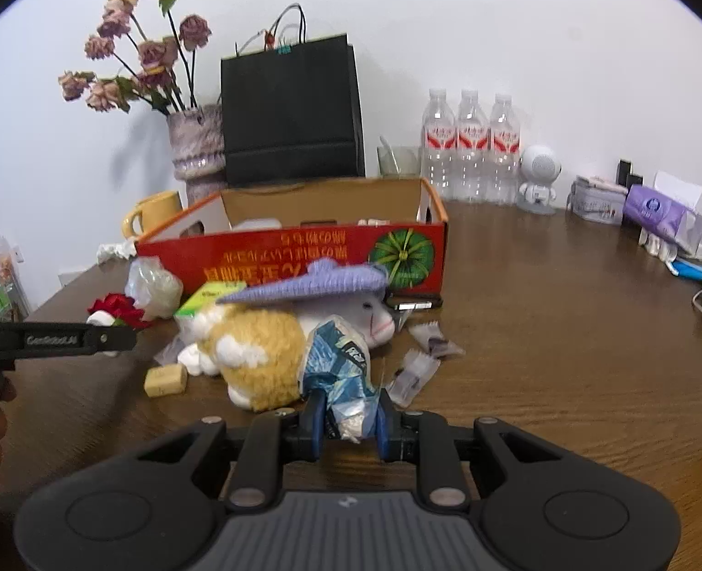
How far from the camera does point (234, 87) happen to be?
21.23 inches

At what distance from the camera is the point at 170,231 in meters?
0.39

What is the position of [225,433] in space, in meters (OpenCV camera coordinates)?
(-0.035, 0.040, 0.083)

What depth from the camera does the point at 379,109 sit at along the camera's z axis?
62.5cm

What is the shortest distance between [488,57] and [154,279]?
686 millimetres

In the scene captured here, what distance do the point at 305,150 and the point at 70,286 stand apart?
0.49 meters

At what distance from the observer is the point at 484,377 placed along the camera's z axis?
0.713ft

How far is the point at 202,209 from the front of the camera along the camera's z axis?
471 mm

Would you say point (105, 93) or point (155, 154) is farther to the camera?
point (155, 154)

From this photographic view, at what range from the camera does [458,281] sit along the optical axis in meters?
0.34

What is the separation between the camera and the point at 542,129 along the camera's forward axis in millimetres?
571

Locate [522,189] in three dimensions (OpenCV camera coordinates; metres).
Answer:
(0.342, -0.199, 0.606)

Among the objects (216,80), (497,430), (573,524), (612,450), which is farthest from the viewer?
(216,80)

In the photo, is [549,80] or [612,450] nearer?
[612,450]

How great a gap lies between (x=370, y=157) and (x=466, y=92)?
241 millimetres

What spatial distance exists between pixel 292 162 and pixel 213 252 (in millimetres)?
333

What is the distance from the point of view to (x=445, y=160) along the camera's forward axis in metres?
0.60
